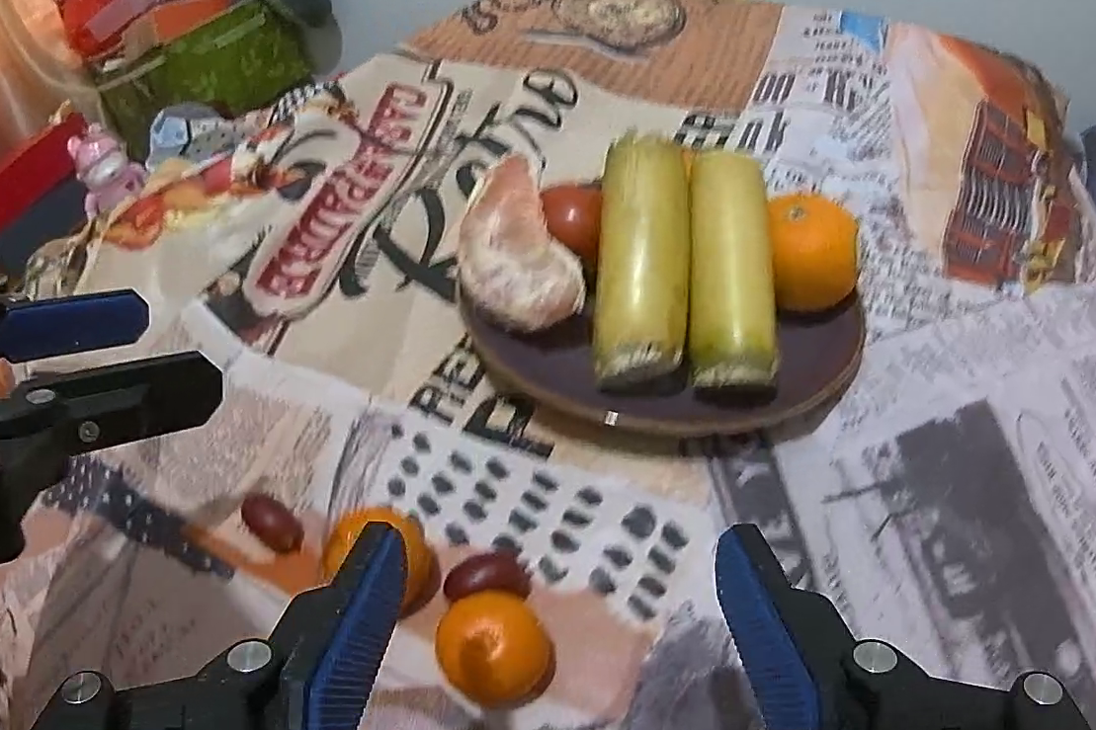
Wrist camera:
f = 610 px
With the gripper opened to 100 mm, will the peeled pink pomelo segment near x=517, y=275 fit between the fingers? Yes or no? Yes.
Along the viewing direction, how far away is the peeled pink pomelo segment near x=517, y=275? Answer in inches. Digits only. 10
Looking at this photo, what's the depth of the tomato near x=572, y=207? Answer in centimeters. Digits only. 27
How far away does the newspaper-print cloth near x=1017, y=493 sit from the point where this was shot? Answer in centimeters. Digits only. 20
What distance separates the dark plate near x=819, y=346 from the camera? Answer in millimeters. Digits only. 258
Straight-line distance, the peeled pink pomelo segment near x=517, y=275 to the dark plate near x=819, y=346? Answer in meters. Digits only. 0.14
